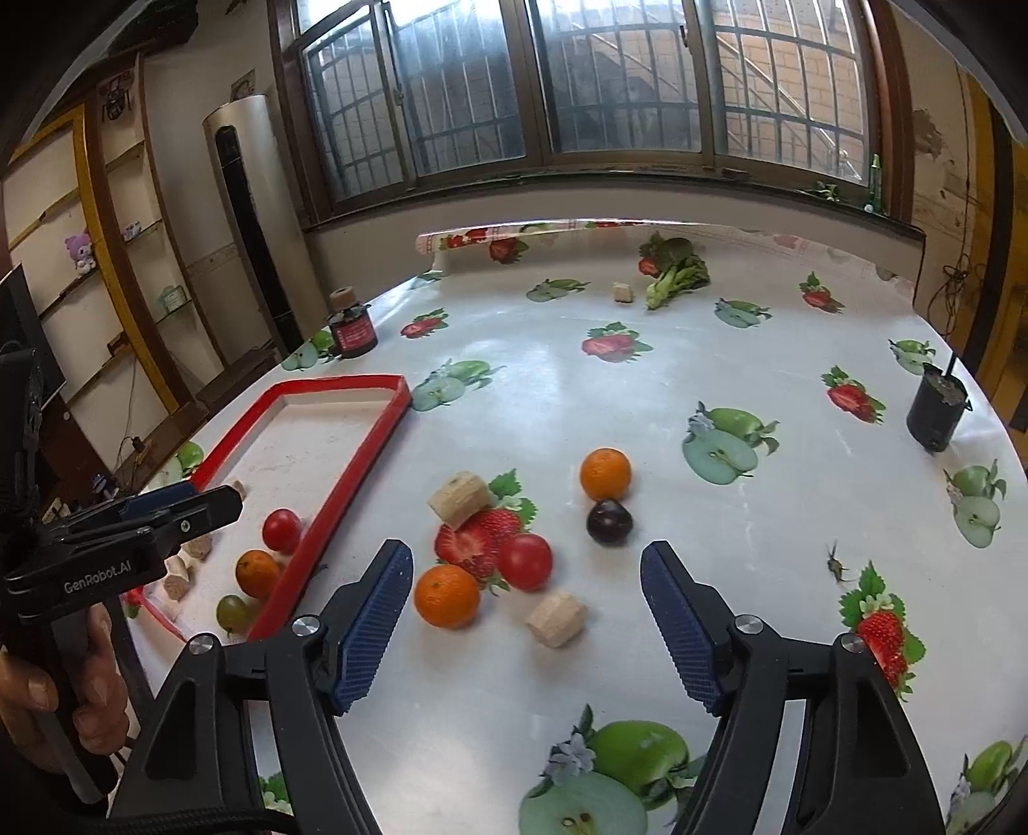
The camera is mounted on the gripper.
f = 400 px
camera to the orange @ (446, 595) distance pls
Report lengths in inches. Around 8in.
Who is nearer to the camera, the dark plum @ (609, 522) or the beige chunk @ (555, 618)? It looks like the beige chunk is nearer.
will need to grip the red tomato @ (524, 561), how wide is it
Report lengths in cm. Looks like 3cm.
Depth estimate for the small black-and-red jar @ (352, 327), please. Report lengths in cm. About 47cm.
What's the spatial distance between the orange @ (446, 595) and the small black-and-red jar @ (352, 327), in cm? Roughly 40cm in a straight line.
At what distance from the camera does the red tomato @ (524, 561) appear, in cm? The depth is 21cm.
